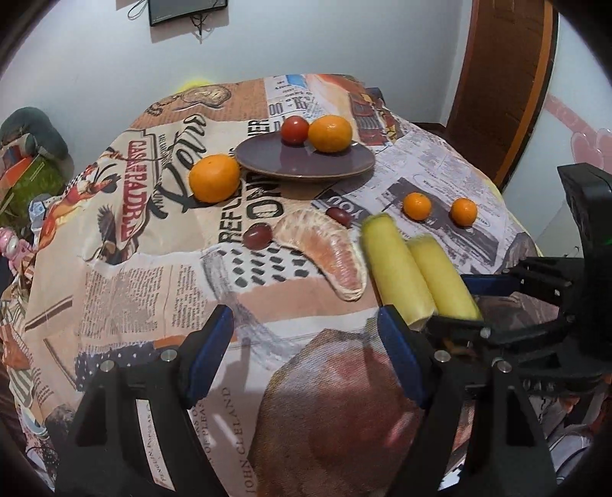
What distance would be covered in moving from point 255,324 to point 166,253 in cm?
12.4

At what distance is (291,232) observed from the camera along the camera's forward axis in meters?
0.22

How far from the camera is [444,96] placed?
1590mm

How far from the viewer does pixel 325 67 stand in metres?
1.15

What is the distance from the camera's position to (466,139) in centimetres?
161.5

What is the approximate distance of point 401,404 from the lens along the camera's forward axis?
115mm

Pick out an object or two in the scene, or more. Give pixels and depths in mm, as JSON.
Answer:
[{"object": "tomato", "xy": [295, 130], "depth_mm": 330}, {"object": "purple plate", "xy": [294, 163], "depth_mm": 310}, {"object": "peeled citrus segment", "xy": [325, 252], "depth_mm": 200}, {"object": "printed tablecloth", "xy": [152, 291], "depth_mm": 173}, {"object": "grape", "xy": [257, 236], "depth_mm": 216}]

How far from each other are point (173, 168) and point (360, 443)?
0.36m

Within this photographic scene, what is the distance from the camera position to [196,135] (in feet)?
1.13

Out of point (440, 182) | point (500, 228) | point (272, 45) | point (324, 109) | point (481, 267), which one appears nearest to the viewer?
point (481, 267)

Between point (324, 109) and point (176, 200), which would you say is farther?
point (324, 109)

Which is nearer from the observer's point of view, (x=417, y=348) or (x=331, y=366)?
(x=417, y=348)

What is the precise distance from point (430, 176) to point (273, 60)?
1.24m

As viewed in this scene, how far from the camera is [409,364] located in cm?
7.4

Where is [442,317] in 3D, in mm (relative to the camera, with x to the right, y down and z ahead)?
(92, 48, 135)

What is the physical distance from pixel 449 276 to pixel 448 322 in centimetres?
4.5

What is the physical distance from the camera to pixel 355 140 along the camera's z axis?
37.4 centimetres

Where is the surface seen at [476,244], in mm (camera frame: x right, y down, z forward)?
(208, -2, 234)
